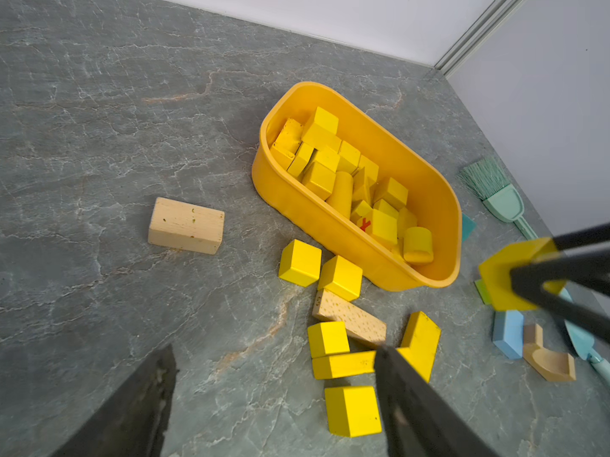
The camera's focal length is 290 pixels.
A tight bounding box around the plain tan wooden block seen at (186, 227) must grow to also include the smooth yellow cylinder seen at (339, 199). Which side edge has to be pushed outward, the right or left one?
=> Right.
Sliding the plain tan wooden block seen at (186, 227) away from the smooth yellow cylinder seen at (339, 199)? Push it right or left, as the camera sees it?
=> Left.
